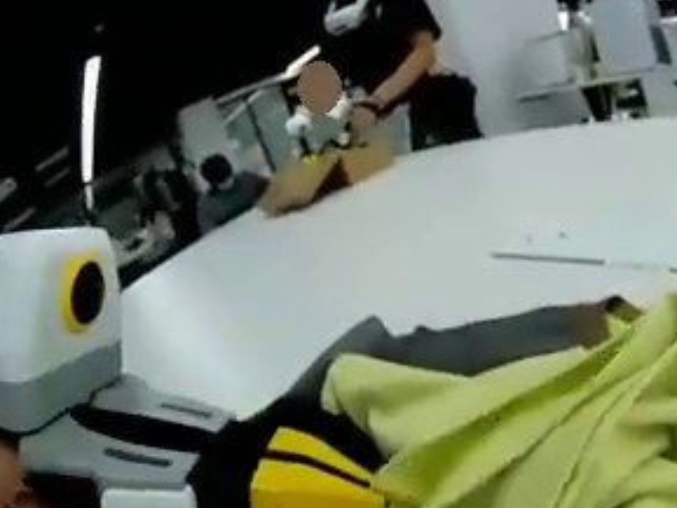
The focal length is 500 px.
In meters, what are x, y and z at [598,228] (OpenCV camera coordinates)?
(0.231, -0.030, 0.408)

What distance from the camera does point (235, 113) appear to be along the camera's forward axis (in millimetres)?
5990

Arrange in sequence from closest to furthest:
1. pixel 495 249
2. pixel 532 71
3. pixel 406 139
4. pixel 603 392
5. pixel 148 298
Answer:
pixel 603 392 → pixel 495 249 → pixel 148 298 → pixel 406 139 → pixel 532 71

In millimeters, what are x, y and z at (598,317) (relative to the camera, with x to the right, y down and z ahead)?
(157, 36, 271)

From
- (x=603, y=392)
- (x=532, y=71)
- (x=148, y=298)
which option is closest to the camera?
(x=603, y=392)

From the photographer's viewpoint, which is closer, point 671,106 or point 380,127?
point 380,127

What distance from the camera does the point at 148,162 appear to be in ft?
18.268

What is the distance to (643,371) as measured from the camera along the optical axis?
127 millimetres

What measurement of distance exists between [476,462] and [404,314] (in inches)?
10.38

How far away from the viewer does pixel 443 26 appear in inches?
101.95

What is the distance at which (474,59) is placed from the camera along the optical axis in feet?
8.352

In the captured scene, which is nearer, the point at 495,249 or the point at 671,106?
the point at 495,249

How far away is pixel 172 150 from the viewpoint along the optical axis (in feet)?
18.704

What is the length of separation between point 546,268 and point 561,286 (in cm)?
4.2

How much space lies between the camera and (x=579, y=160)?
0.670 meters

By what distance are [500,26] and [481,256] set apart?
8.729 feet

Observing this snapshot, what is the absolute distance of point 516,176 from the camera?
27.54 inches

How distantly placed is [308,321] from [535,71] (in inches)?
94.42

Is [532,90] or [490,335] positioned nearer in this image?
[490,335]

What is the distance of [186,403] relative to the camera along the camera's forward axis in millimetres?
201

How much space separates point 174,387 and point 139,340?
343 millimetres

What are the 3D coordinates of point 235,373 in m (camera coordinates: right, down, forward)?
(-0.102, 0.108, 0.463)

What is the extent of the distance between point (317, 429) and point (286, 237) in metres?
0.752
